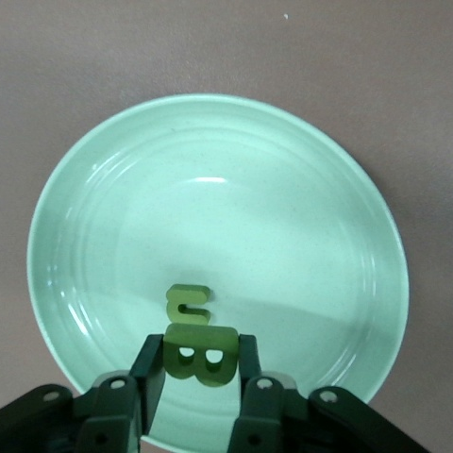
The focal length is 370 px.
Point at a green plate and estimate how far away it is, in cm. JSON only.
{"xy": [218, 192], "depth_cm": 19.8}
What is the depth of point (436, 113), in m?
0.17
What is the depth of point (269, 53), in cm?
18.2
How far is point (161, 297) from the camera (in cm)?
21.9
